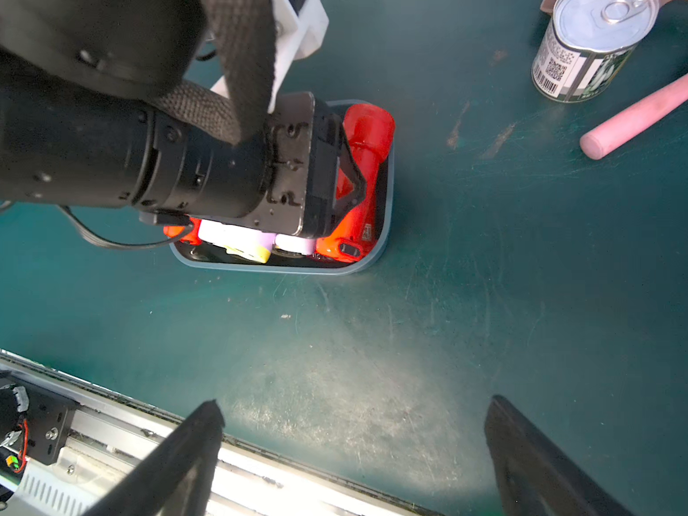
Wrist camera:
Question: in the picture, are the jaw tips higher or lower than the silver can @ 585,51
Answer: lower

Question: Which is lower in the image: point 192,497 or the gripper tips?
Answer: point 192,497

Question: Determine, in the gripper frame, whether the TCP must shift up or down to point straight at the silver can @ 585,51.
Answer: up

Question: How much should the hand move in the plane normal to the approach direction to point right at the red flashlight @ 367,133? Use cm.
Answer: 1.8 right / 6.0 up

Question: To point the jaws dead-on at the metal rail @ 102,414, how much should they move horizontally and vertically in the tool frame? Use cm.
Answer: 30.1 left / 24.5 down

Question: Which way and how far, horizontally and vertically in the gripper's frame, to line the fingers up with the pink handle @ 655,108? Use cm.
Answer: 27.4 right / 7.7 up

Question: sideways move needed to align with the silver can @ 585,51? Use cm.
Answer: 20.5 right

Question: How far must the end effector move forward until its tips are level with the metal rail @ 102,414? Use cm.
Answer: 18.2

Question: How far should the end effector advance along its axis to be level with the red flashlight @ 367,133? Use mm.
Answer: 203

